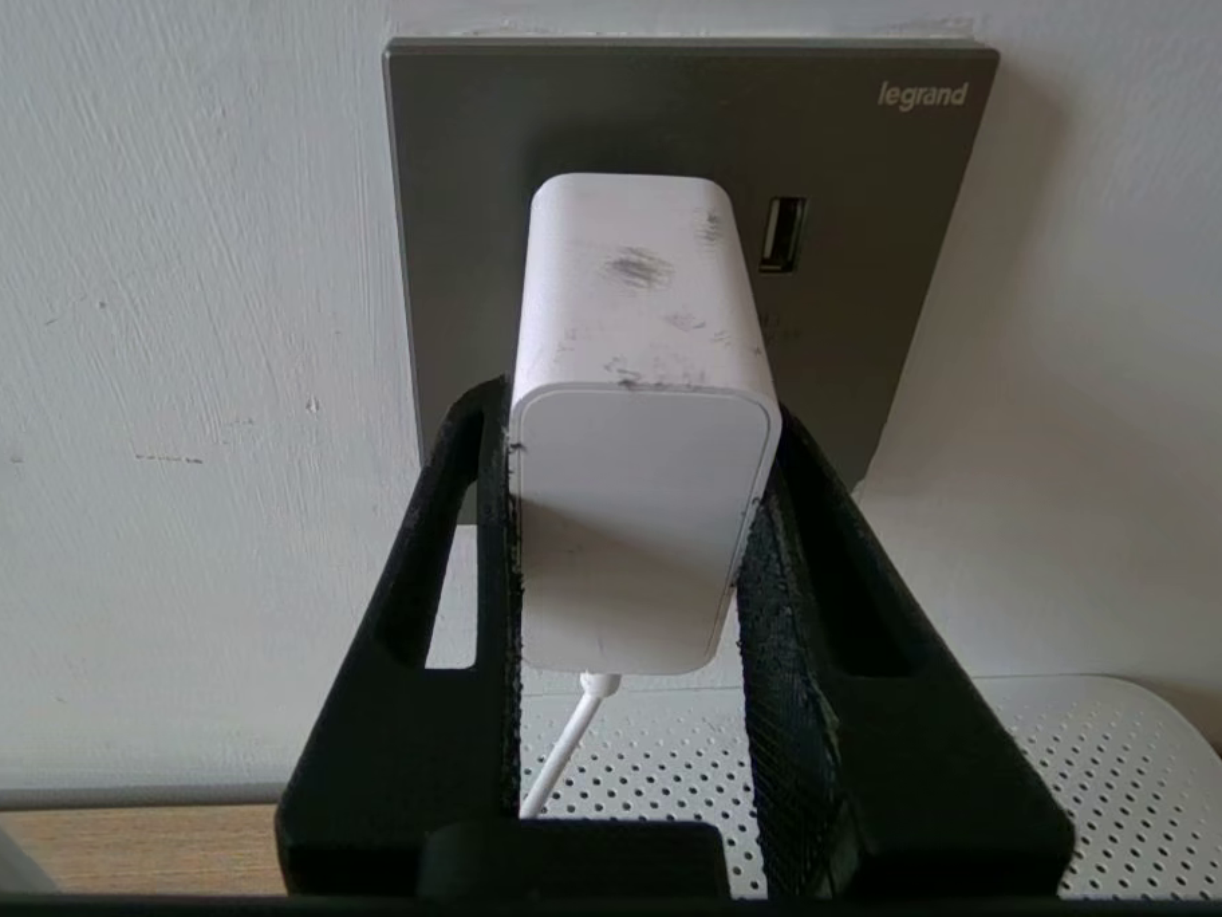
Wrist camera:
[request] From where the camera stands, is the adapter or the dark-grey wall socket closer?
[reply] The adapter
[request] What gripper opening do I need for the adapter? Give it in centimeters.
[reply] 2.9 centimeters
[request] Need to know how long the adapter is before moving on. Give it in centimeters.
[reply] 7.0 centimeters
